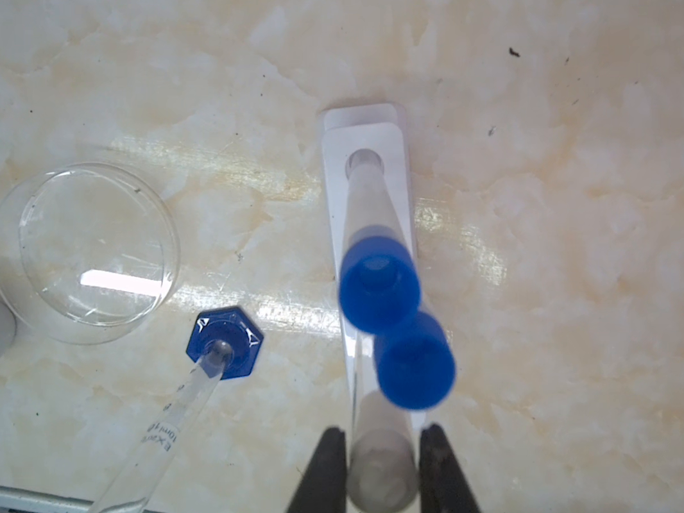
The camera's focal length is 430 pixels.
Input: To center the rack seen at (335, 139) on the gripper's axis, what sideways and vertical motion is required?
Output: left: 2 centimetres, up: 3 centimetres
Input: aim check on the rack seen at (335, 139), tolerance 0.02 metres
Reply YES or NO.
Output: NO
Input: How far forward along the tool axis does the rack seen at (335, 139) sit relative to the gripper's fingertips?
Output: about 12 centimetres
